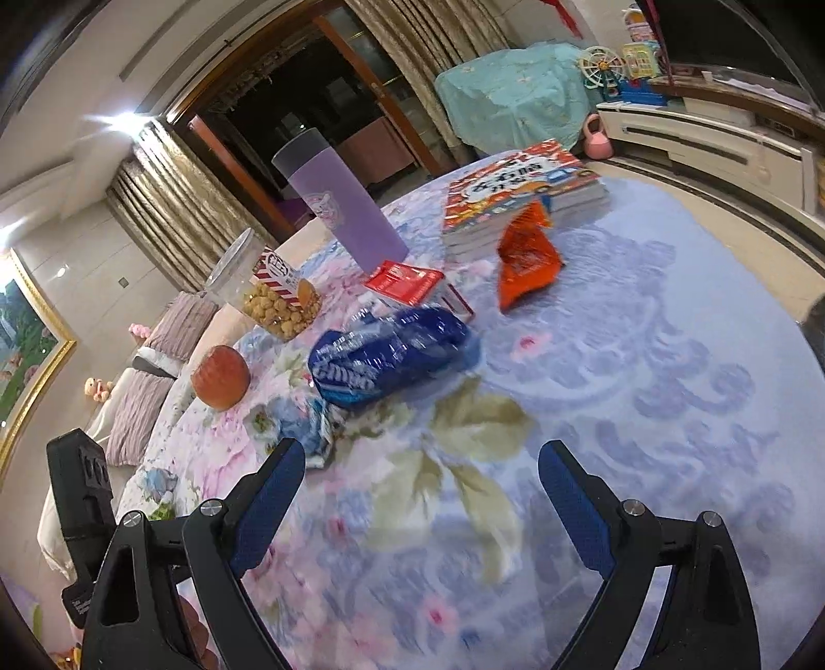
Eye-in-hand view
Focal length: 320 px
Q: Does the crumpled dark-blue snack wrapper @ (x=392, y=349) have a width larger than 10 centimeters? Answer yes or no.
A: no
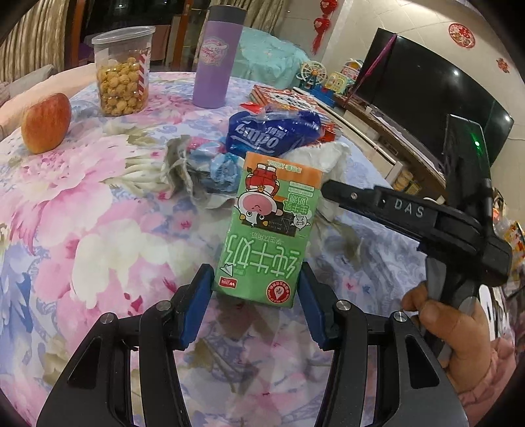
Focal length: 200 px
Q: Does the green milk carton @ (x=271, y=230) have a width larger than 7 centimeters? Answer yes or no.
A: no
